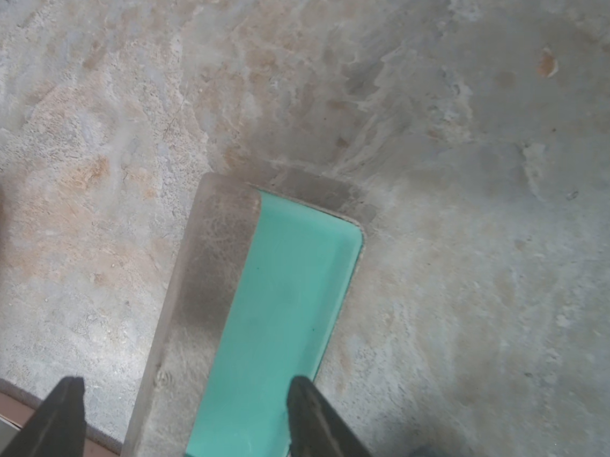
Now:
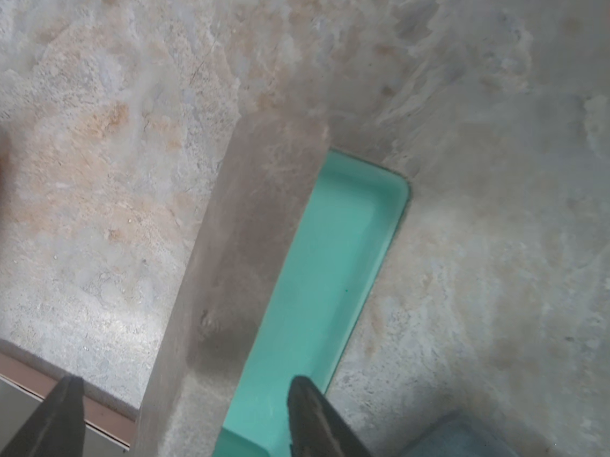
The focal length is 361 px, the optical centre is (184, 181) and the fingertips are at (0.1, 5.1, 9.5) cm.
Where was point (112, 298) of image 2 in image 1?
[99, 338]
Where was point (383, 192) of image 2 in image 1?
[341, 237]
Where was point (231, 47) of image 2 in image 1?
[199, 105]
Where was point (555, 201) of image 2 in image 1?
[503, 242]
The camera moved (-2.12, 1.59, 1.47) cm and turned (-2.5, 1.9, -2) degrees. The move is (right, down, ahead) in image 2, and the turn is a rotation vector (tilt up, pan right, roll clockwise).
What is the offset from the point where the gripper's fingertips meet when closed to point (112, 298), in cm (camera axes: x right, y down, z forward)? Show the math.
Match in image 1: (99, 338)
Lens distortion: small
With the camera's turn undone = (99, 338) rotated by (2.5, -1.9, 2) degrees = (83, 318)
Parallax in x = 83 - 112 = -29 px
Pixels from centre = 83 - 184 = -101 px
Depth = (focal length * move right - pixels from centre * move ahead) / parallax = (361 * (-2.12) - (-101) * 1.47) / (-29) = (-765.32 - (-148.47)) / (-29) = -616.85 / (-29) = 21.3 cm
Right of the camera ~ -4.2 cm
Down from the camera ~ 6.4 cm
Offset = (right, down, depth) - fingertips = (-4.2, 6.4, 21.3) - (0.1, 5.1, 9.5) = (-4.3, 1.3, 11.8) cm
Is that point where the fingertips would close? no
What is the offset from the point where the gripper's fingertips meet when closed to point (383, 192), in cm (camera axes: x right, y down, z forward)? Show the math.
Match in image 1: (341, 237)
Lens distortion: small
With the camera's turn undone = (341, 237) rotated by (2.5, -1.9, 2) degrees = (324, 225)
Parallax in x = 324 - 383 = -59 px
Pixels from centre = 324 - 184 = 140 px
Depth = (focal length * move right - pixels from centre * move ahead) / parallax = (361 * (-2.12) - 140 * 1.47) / (-59) = (-765.32 - 205.8) / (-59) = -971.12 / (-59) = 16.5 cm
Right of the camera = (x - centre x) * depth / focal length = (383 - 184) * 16.5 / 361 = 9.1 cm
Down from the camera = (y - centre y) * depth / focal length = (192 - 181) * 16.5 / 361 = 0.5 cm
Offset = (right, down, depth) - fingertips = (9.1, 0.5, 16.5) - (0.1, 5.1, 9.5) = (9.0, -4.6, 7.0) cm
Is that point where the fingertips would close? no
